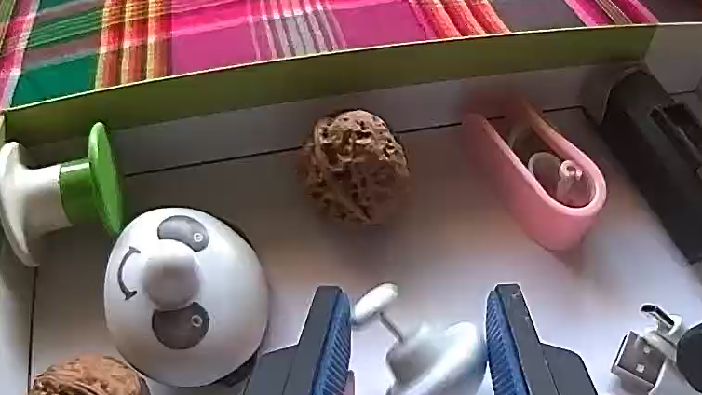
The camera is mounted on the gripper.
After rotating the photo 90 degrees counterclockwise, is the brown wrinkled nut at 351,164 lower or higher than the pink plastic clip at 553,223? lower
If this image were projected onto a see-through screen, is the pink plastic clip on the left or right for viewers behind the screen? left
